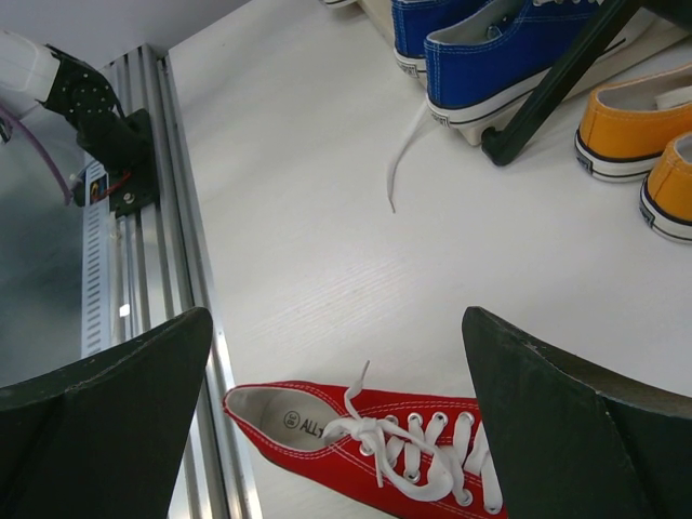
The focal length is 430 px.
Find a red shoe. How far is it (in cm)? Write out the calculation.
Position in the image: (402, 470)
Endpoints: (352, 497), (386, 392)
Apparent size = sqrt((386 - 352)^2 + (497 - 392)^2) = 110 px
True size ≈ 6.9 cm
Distance = focal length * true size / apparent size = 430 * 6.9 / 110 = 27.0 cm
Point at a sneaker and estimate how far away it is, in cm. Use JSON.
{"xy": [666, 189], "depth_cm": 28.8}
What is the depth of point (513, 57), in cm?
35.2
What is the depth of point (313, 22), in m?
0.61
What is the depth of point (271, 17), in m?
0.66
